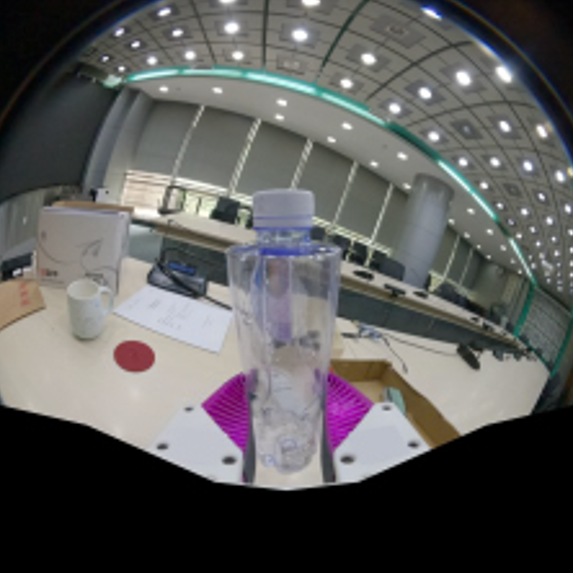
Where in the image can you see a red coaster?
(138, 357)

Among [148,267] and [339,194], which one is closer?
[148,267]

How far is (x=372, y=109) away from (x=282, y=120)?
217.9 centimetres

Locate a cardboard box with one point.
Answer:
(391,393)

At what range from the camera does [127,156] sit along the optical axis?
3346 mm

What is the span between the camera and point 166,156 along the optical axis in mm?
3910

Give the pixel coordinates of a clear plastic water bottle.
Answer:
(282, 334)

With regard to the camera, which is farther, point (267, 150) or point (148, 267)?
point (267, 150)

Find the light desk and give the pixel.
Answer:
[76, 380]

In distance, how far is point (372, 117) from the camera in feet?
8.476

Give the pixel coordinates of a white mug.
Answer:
(91, 311)

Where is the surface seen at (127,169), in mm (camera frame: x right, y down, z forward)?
(-3658, -2690, 3627)

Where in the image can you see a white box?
[76,246]

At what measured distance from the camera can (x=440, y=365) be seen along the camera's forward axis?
0.773 metres

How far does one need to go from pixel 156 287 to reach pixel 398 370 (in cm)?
82.9

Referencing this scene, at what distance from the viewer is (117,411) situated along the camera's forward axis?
0.741 feet

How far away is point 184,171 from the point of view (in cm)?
422.6

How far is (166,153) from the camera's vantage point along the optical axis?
388.1cm

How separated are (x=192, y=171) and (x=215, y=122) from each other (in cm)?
129.3

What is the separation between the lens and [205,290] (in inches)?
27.42

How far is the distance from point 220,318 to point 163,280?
0.250m

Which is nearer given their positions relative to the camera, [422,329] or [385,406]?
[385,406]

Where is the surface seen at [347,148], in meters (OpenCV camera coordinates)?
(1.382, -3.156, 4.318)
